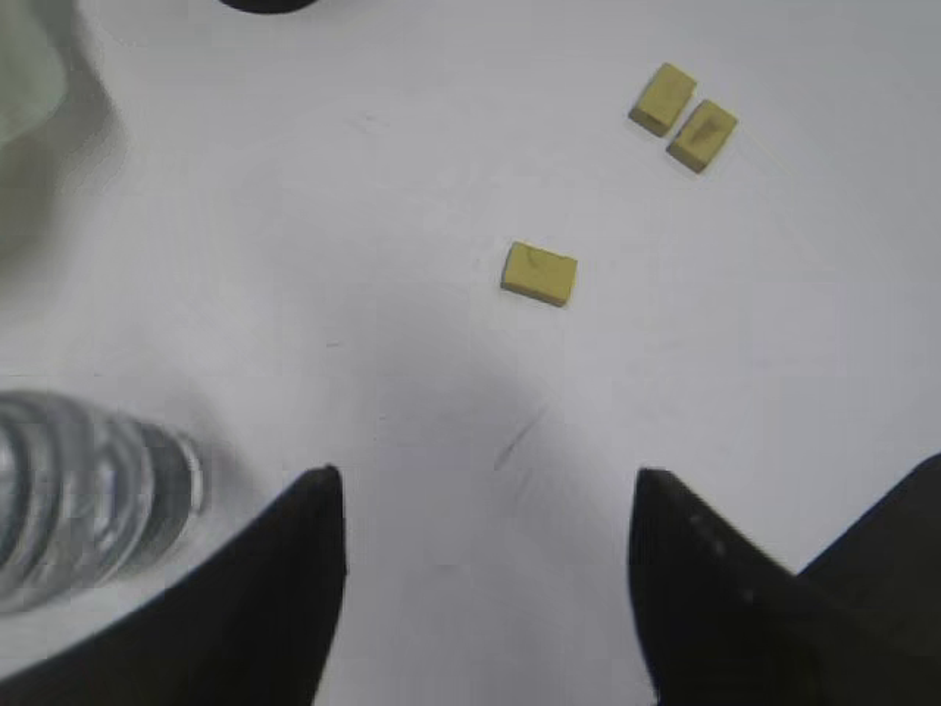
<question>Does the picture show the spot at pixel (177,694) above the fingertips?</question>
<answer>no</answer>
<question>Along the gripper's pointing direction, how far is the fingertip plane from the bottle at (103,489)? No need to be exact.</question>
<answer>approx. 62 mm</answer>
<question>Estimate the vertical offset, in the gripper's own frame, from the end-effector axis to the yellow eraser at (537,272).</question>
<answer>20 mm down</answer>
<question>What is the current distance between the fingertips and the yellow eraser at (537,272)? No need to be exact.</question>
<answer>approx. 222 mm</answer>
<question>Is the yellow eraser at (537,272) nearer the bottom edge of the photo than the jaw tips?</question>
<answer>no</answer>
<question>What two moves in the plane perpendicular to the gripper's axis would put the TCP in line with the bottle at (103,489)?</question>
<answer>98 mm left, then 31 mm down</answer>
